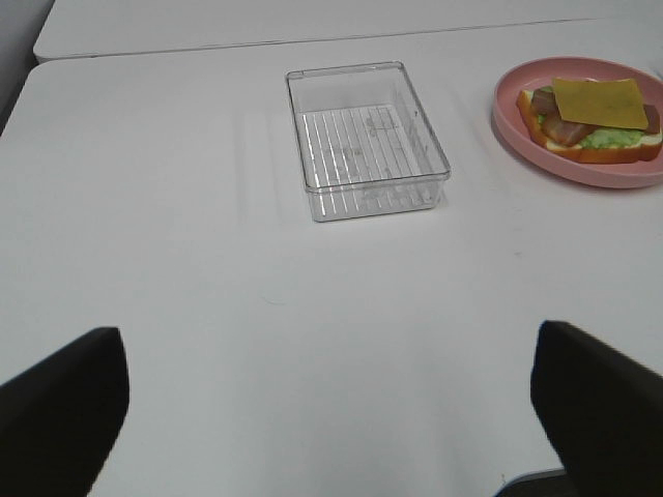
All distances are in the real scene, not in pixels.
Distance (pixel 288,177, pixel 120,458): 288 millimeters.
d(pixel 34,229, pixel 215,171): 173 millimeters.
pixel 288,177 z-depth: 521 millimeters.
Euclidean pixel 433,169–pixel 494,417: 228 millimeters.
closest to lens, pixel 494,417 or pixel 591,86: Pixel 494,417.
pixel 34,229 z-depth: 474 millimeters.
